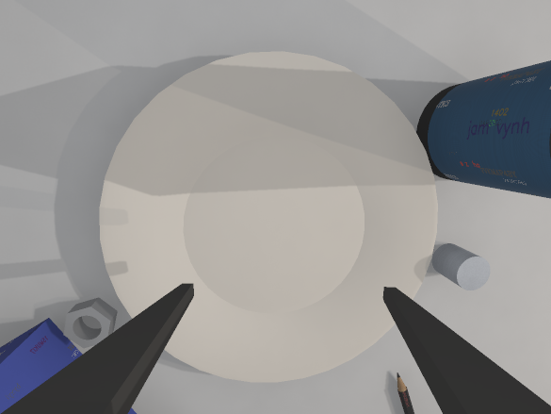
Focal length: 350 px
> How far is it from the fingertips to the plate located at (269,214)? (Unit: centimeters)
The fingertips are 8.1 cm from the plate located at (269,214).
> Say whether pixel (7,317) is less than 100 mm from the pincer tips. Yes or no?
No
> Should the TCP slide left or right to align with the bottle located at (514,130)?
Right, judging by the image.
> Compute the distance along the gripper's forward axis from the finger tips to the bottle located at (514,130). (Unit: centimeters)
Approximately 1.3 cm.
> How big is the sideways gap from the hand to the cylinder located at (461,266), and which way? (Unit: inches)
Roughly 4.4 in to the right for the cylinder located at (461,266).
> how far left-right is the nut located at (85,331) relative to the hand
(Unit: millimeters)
133 mm to the left, more or less.
